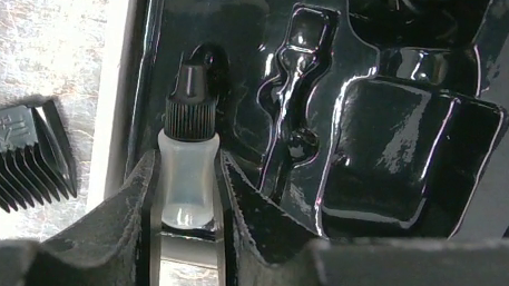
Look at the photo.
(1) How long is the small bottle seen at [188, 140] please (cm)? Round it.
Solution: 5
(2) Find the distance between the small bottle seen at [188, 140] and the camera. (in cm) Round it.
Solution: 14
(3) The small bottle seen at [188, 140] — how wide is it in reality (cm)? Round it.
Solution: 2
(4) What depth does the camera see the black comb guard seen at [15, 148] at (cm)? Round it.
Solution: 20
